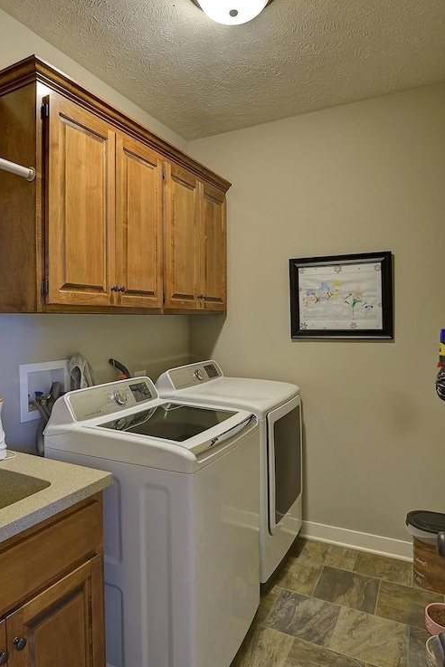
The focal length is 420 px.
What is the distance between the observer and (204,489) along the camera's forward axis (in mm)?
1435

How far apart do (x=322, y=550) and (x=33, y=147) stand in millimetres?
2624

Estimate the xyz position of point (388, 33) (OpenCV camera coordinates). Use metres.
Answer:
(0.74, -1.34, 1.90)

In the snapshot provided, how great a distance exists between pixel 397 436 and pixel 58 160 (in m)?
2.26

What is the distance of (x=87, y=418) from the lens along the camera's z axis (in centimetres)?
172

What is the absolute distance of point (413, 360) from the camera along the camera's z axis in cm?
246

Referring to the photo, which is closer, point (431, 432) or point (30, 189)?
point (30, 189)

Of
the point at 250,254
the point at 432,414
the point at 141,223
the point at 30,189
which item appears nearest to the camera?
the point at 30,189

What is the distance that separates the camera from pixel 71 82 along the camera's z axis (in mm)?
1569

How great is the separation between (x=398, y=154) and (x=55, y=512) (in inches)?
97.4

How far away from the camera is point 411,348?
246cm

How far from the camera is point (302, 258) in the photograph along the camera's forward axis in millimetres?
2693

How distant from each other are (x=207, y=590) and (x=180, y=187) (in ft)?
6.40

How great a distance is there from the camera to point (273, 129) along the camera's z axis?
275cm

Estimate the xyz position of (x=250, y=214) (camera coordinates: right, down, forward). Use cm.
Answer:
(19, -81, 285)

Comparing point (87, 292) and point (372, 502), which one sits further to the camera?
point (372, 502)

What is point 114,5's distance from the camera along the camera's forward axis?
1.65 m

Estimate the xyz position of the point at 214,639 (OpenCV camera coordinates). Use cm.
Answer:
(-3, 108, 151)

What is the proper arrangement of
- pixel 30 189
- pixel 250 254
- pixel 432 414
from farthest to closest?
pixel 250 254, pixel 432 414, pixel 30 189

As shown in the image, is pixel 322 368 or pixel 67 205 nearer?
pixel 67 205

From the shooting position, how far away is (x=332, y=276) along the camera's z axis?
2616 mm

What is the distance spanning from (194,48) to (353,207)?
4.10 feet

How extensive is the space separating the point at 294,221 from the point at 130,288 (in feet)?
4.18
